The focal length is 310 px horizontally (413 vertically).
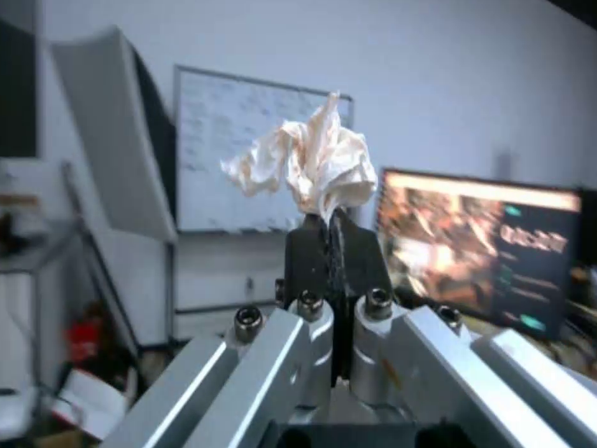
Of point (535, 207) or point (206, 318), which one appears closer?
point (535, 207)

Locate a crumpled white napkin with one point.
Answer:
(309,163)

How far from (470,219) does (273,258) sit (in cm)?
221.6

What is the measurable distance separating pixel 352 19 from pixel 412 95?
917 mm

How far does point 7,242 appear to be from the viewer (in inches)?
57.62

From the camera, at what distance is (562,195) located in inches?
38.79

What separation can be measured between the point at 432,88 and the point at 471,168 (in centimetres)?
95.1

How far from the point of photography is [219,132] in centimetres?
260.1

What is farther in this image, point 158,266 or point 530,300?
point 158,266

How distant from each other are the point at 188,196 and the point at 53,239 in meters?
0.935

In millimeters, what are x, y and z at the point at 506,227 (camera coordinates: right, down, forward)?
(718, 9, 1069)

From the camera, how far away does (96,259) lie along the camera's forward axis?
91.11 inches

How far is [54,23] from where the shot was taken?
212.1 centimetres

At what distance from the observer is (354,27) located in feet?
10.084

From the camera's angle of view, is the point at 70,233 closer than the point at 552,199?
No

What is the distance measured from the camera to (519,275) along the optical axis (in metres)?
1.033

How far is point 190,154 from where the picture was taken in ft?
8.257

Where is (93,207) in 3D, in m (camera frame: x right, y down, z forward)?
(-1.586, -0.095, 2.388)
